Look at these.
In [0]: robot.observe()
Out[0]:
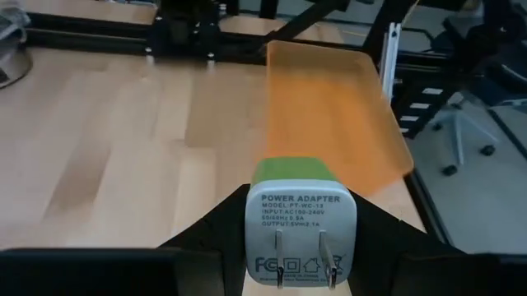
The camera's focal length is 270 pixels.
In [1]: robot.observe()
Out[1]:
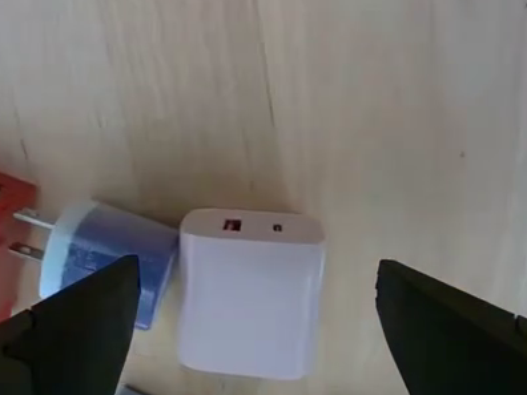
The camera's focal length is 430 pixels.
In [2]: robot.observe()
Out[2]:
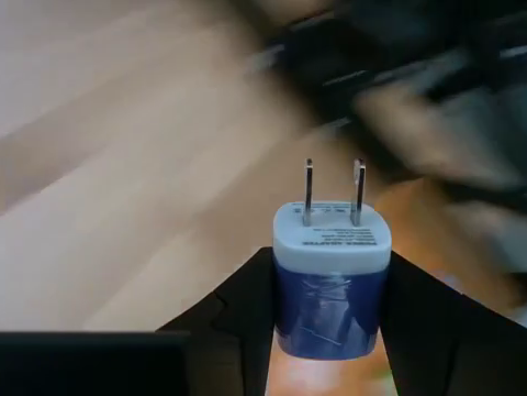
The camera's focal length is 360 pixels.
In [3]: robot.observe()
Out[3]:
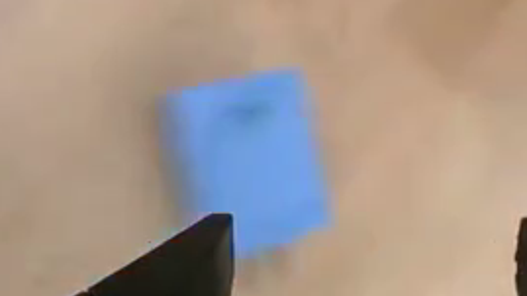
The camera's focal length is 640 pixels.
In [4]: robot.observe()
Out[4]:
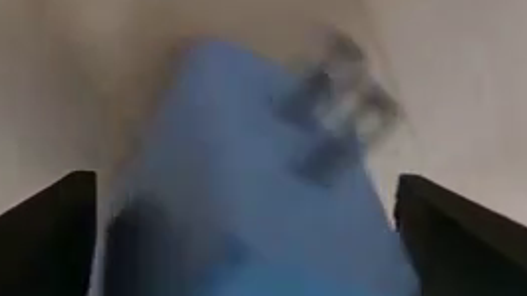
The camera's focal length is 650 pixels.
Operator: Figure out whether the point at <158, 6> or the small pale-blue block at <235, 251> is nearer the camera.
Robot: The small pale-blue block at <235, 251>.
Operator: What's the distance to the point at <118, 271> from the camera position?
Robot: 10.7 centimeters.
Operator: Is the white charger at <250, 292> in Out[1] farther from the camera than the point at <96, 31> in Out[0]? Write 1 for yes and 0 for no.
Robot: 0
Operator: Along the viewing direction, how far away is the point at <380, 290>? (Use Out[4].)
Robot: 8.4 centimeters.
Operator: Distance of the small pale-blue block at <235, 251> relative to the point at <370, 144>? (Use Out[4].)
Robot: 5.8 centimeters.
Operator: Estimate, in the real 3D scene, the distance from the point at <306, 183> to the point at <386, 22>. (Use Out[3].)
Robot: 9.9 centimeters.
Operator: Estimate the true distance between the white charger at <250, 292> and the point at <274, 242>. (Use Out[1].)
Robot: 1.6 centimeters.
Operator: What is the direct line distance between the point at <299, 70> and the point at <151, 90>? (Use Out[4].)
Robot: 2.7 centimeters.
